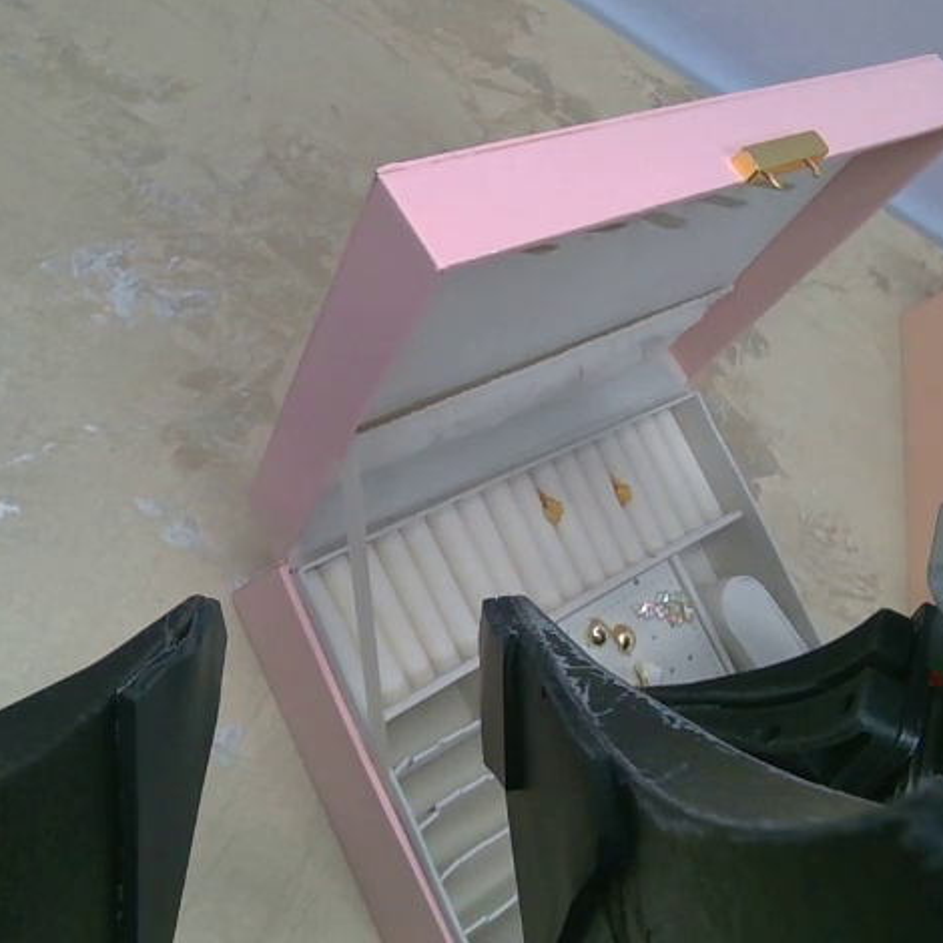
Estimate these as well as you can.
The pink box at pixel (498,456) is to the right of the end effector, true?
Yes.
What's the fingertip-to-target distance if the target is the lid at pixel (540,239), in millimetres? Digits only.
90
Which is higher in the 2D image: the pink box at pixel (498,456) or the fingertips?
The pink box at pixel (498,456).
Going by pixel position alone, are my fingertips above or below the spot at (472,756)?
Above.
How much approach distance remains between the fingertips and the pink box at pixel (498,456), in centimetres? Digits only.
16.7
